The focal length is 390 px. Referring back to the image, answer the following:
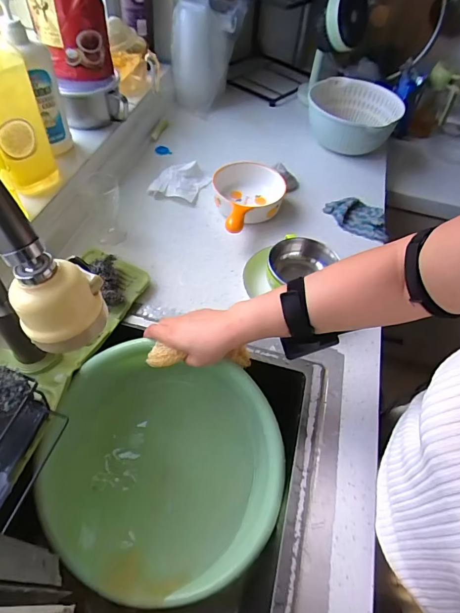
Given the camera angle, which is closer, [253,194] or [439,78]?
[253,194]

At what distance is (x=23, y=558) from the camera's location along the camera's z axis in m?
0.255

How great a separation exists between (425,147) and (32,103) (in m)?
1.006

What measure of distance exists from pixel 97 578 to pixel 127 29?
100.1 centimetres

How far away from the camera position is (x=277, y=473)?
0.522 metres

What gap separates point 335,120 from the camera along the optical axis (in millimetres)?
886

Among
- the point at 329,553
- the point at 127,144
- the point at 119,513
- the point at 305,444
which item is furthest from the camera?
the point at 127,144

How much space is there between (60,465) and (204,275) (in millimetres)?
376

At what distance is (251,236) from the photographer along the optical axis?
76.1 centimetres

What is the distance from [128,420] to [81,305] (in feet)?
1.470

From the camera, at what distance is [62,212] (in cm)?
69.1

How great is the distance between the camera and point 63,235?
72.6cm

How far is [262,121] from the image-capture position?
106.3 centimetres

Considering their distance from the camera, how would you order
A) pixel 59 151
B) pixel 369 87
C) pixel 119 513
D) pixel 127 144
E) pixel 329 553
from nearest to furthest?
1. pixel 329 553
2. pixel 119 513
3. pixel 59 151
4. pixel 127 144
5. pixel 369 87

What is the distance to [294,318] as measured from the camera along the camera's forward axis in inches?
17.40

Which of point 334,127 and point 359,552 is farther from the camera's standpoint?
point 334,127

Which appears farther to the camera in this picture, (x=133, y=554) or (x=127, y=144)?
(x=127, y=144)

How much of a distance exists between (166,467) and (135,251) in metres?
0.379

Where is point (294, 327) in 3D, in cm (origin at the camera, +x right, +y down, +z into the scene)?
(7.5, 2.4, 45.0)

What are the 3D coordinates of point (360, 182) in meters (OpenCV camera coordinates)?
(0.319, -0.303, 0.948)

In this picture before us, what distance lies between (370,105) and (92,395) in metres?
0.990

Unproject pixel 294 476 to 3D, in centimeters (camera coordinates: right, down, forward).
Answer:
(7.8, 20.8, 47.5)

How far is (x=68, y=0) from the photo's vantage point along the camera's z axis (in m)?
0.627
